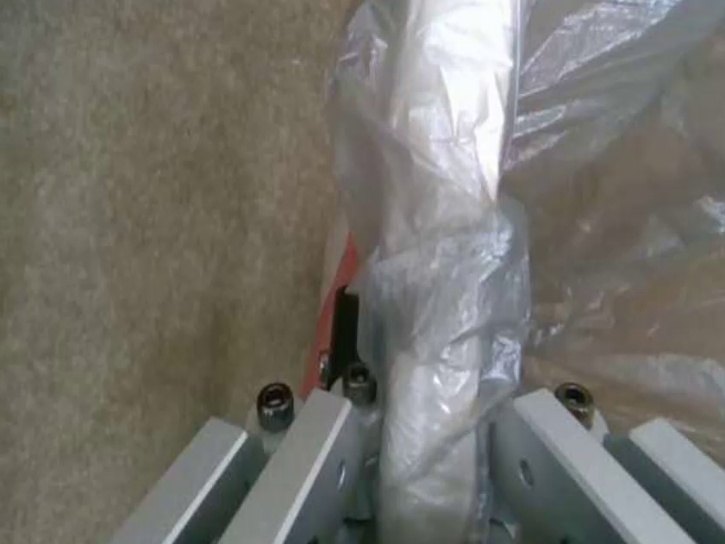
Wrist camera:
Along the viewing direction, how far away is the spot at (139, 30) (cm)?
About 36.8 cm from the camera.
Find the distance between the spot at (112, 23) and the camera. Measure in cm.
I'd estimate 36.3 cm.
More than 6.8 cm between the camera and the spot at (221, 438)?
yep
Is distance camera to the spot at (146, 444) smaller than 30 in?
yep
